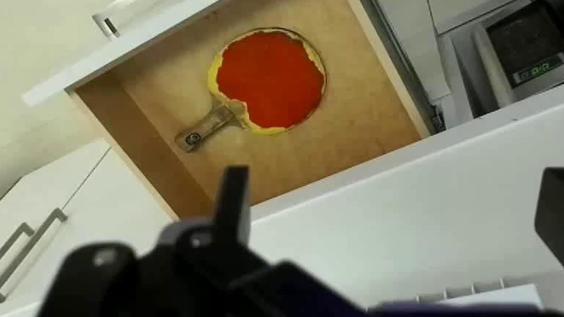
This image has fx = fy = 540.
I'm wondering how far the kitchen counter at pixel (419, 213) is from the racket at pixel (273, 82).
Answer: 10 in.
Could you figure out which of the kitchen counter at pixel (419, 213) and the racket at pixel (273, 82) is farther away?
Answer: The racket.
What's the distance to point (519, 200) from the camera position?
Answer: 23 in.
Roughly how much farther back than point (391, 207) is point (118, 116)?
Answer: 5 in.
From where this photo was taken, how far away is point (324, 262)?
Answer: 27 in.
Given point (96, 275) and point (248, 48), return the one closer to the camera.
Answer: Point (96, 275).
